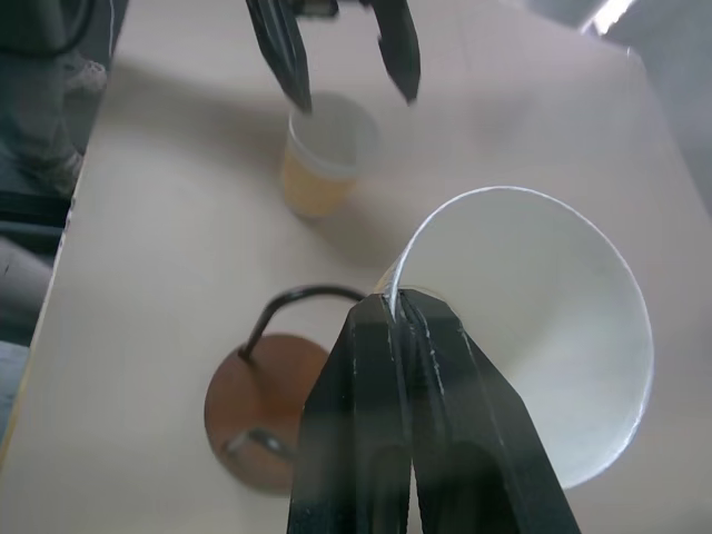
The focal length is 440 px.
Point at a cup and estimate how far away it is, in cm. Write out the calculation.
Position in the image: (309, 180)
Edge pixels: (321, 216), (339, 95)
Size in pixels = sqrt((339 - 321)**2 + (216 - 95)**2) = 122 px
Actual size ~ 10.0 cm
Depth = focal length * actual size / size in pixels = 440 * 10.0 / 122 = 36.1 cm
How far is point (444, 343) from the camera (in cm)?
7.1
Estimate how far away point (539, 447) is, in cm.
6.2
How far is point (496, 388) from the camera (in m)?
0.066
